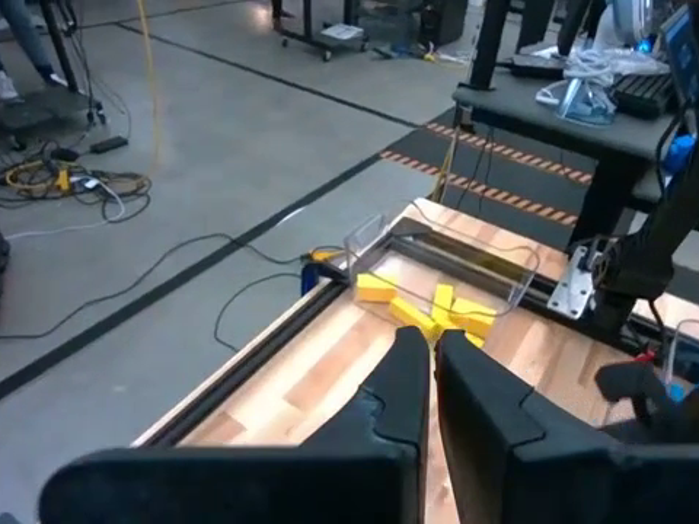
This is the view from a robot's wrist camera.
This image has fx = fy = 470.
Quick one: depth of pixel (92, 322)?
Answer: about 1.86 m
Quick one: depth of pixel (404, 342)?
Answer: about 0.09 m
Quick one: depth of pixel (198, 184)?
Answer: about 2.67 m
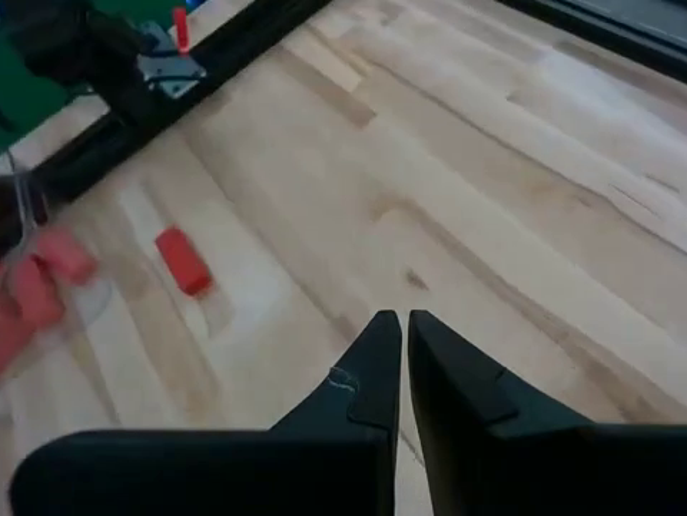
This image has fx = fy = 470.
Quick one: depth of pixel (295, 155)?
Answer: about 0.47 m
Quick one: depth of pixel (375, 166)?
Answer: about 0.43 m
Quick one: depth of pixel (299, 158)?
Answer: about 0.47 m
